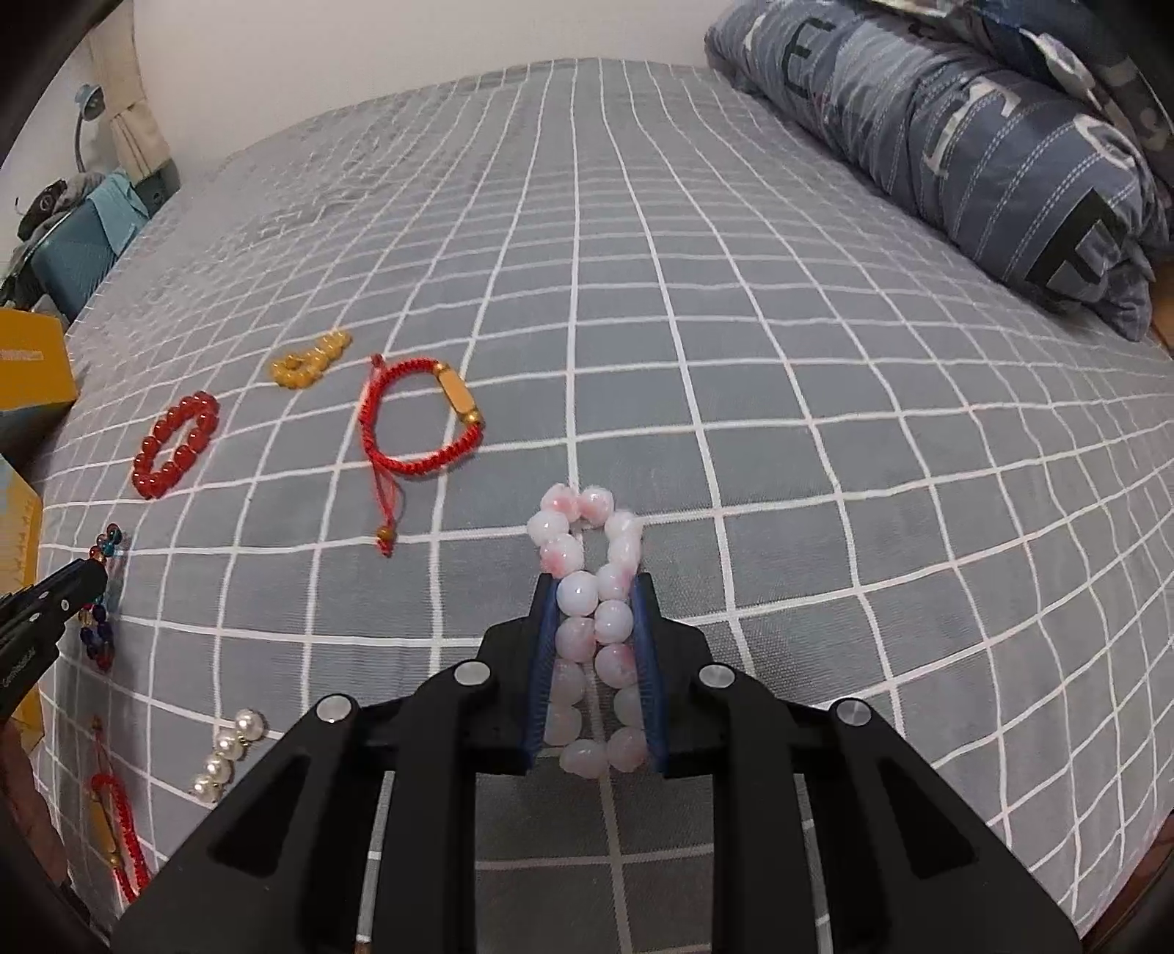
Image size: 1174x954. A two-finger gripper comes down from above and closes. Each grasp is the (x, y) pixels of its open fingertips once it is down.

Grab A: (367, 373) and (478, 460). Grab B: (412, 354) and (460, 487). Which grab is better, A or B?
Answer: B

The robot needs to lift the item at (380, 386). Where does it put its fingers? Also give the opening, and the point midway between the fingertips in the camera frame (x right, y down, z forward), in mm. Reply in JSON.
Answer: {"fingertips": [[349, 437], [487, 390]], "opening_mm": 65, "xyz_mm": [-78, -27, 180]}

